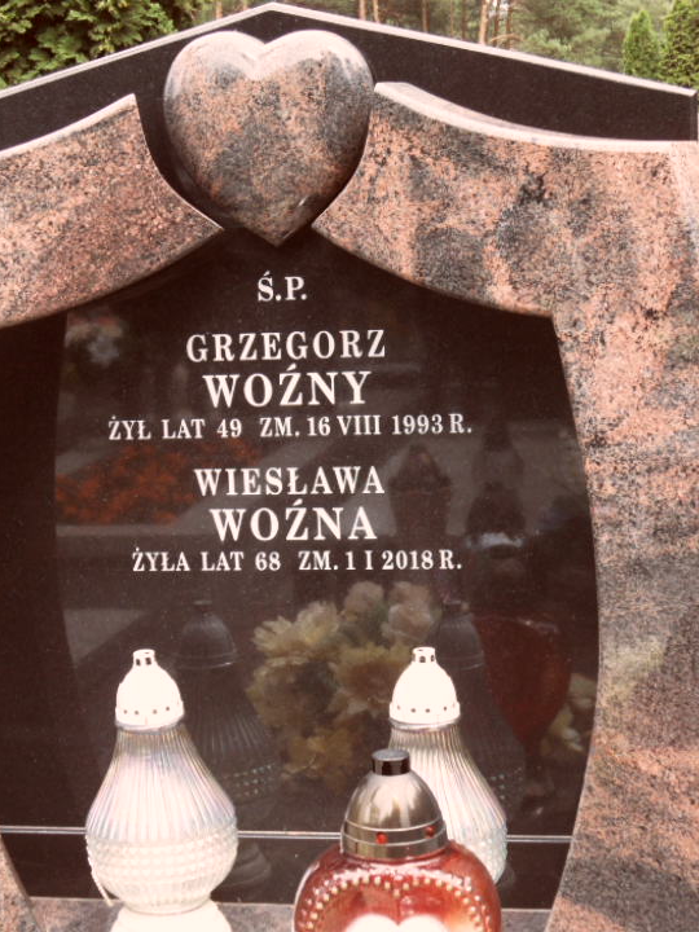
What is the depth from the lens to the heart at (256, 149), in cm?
204.6
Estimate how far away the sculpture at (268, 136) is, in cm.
204.6
